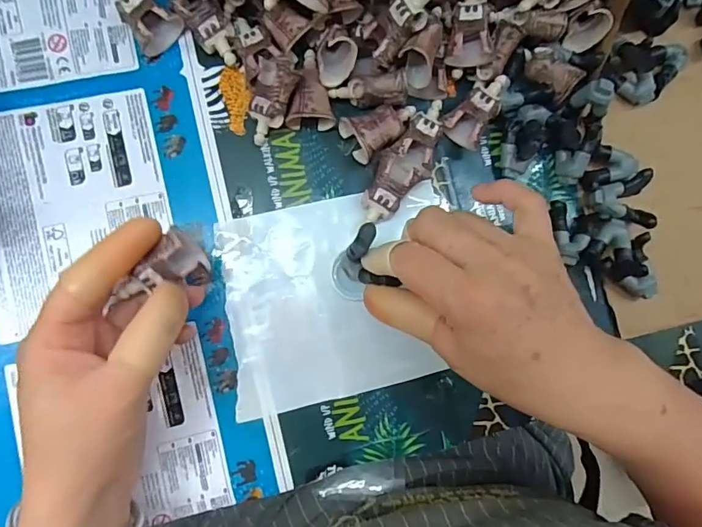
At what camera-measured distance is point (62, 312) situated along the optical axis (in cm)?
21.9

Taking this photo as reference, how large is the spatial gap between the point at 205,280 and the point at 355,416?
12.6 centimetres

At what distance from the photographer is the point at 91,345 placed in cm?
23.2

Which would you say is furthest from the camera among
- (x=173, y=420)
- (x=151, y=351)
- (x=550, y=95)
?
(x=550, y=95)

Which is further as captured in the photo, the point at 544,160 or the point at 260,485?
the point at 544,160

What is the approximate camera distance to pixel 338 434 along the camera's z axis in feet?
0.962

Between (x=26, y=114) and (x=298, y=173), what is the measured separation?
6.53 inches

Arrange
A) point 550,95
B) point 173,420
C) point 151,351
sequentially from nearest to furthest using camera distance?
1. point 151,351
2. point 173,420
3. point 550,95

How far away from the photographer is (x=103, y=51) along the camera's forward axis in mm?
290

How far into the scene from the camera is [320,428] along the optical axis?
0.955 feet

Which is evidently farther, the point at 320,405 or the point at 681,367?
the point at 681,367

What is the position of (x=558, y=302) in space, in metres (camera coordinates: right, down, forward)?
(0.097, 0.018, 0.223)

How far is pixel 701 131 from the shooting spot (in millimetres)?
337

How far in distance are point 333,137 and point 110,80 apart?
14.2 cm

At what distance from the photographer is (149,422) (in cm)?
27.6

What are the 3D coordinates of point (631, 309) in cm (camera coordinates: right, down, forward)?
(18.7, 3.1, 31.6)

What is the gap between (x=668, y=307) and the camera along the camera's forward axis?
31.7 cm

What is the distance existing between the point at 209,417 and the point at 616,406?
219mm

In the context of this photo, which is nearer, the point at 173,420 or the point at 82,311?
the point at 82,311

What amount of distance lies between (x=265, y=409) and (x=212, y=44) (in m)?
0.225

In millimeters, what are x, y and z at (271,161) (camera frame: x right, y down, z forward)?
(-51, -65, 298)

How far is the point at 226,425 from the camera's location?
11.16 inches

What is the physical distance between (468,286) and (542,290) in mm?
37
